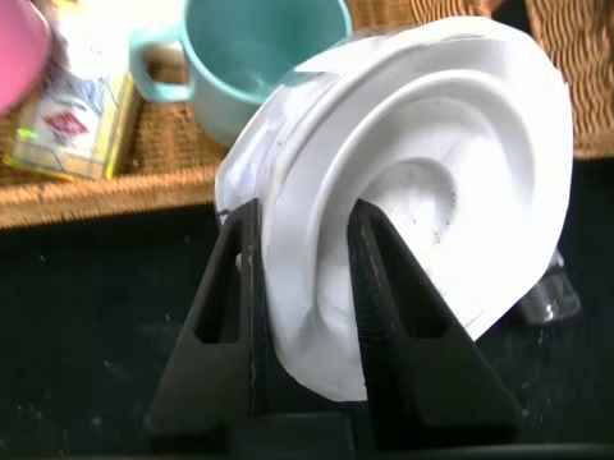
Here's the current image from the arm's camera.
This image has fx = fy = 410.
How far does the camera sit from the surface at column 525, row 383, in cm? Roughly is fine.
The camera is 33 cm from the surface at column 525, row 383.

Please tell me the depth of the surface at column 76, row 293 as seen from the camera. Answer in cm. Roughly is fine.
It's 24 cm away.

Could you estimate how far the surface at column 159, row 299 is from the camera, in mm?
256 mm or so.

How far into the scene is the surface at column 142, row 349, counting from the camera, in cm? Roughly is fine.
It's 25 cm away.

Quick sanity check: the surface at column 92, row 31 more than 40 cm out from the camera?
No

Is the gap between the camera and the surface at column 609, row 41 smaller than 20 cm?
No

